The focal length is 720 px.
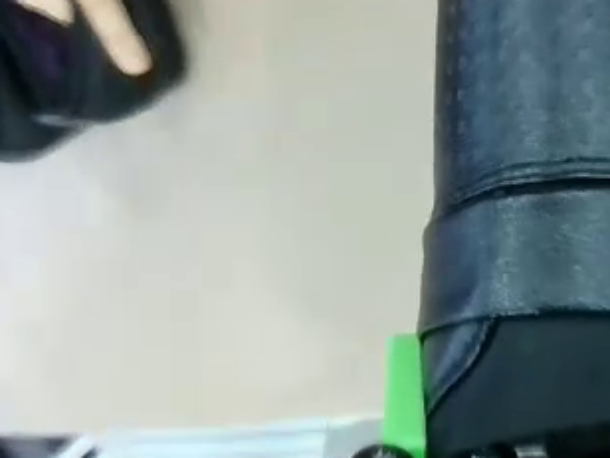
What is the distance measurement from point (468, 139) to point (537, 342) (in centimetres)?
3.6

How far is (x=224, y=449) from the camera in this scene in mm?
929

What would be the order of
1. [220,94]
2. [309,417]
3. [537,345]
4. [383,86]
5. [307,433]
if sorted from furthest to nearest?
[307,433], [309,417], [220,94], [383,86], [537,345]

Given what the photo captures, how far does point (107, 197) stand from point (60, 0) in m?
0.221

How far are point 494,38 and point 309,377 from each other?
1.531 ft

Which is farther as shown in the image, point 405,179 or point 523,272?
point 405,179

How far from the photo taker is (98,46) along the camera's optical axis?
16.14 inches

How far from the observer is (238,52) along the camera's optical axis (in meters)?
0.452

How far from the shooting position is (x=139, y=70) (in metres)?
0.429

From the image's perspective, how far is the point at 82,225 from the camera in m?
0.628

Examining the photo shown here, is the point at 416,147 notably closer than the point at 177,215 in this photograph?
Yes

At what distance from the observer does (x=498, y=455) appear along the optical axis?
0.110 m

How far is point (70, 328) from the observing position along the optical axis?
721mm

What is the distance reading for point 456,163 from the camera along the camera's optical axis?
123 millimetres

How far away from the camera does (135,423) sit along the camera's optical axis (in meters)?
0.740

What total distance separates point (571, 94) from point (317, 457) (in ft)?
2.554

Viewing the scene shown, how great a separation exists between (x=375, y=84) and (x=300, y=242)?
134mm

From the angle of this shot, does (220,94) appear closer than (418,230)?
No

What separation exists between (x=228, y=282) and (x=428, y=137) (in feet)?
0.714

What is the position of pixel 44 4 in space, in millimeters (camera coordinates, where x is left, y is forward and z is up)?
(158, 395, 128)

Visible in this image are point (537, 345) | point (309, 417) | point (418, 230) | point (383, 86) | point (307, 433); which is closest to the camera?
point (537, 345)

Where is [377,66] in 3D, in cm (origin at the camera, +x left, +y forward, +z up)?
(-4.0, 40.5, 9.3)

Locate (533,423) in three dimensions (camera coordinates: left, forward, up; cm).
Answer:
(-3.5, 10.6, -3.1)
